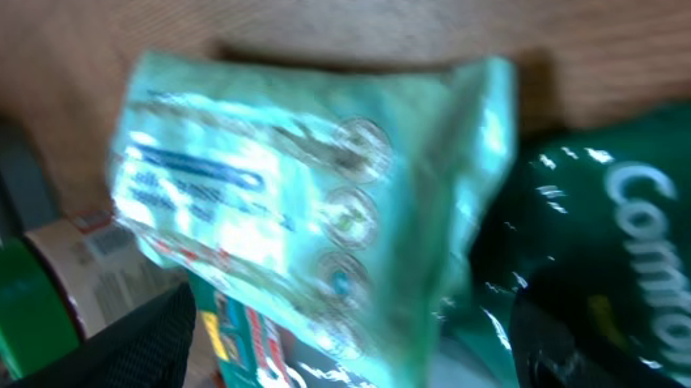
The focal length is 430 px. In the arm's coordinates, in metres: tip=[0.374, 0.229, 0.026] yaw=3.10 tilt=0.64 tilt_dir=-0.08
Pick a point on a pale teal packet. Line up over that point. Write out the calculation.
Pale teal packet: pixel (291, 192)
Spot straight below the gripper: (354, 304)
Offset right in the image ≈ -0.021 m
Offset up in the image ≈ 0.020 m
Image right, in the arm's axes = (cos(yaw), sin(yaw)) = (cos(3.10), sin(3.10)) = (-0.999, 0.042)
Image up, in the arm's axes = (-sin(yaw), cos(yaw)) = (-0.042, -0.999)
Move = offset right * image right + offset up * image up = -0.021 * (-0.999, 0.042) + 0.020 * (-0.042, -0.999) = (0.020, -0.021) m
New position = tip + move = (0.374, 0.229) + (0.020, -0.021) = (0.394, 0.208) m
Distance to move = sqrt(0.020^2 + (-0.021)^2) = 0.029 m
Lined up to begin with (within 0.02 m)? 0.029 >= 0.02, so no
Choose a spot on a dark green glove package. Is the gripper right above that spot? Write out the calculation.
Dark green glove package: pixel (644, 233)
Spot straight below the gripper: (354, 304)
Offset right in the image ≈ 0.048 m
Offset up in the image ≈ 0.023 m
Image right, in the arm's axes = (cos(yaw), sin(yaw)) = (cos(3.10), sin(3.10)) = (-0.999, 0.042)
Image up, in the arm's axes = (-sin(yaw), cos(yaw)) = (-0.042, -0.999)
Move = offset right * image right + offset up * image up = 0.048 * (-0.999, 0.042) + 0.023 * (-0.042, -0.999) = (-0.049, -0.021) m
New position = tip + move = (0.374, 0.229) + (-0.049, -0.021) = (0.325, 0.208) m
Distance to move = sqrt((-0.049)^2 + (-0.021)^2) = 0.053 m
Lined up (within 0.02 m)? 0.053 >= 0.02, so no
